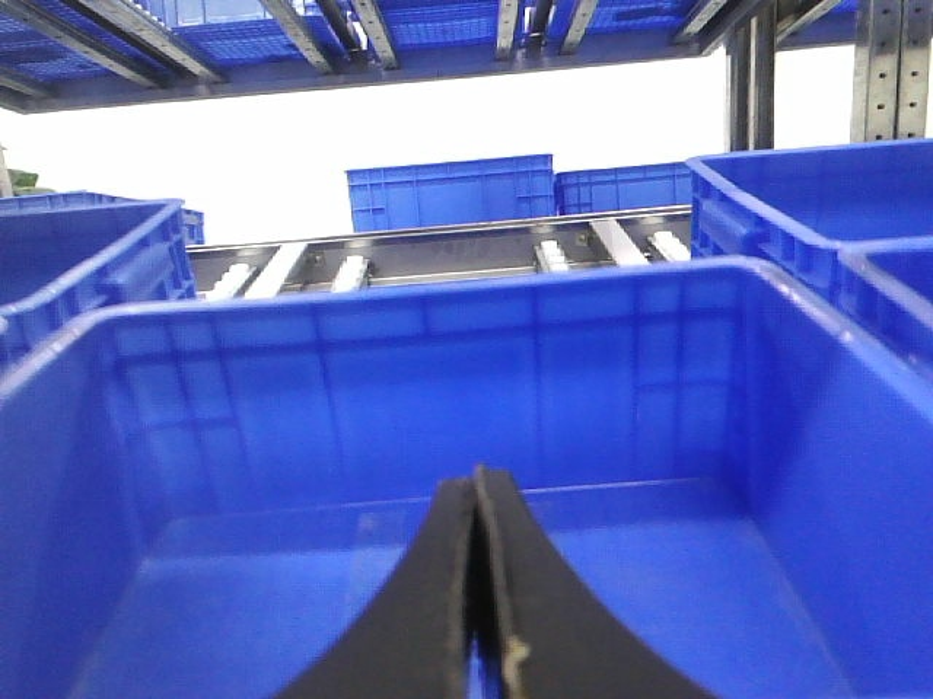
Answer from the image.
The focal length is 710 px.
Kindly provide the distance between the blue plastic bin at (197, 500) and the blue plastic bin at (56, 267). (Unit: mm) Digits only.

405

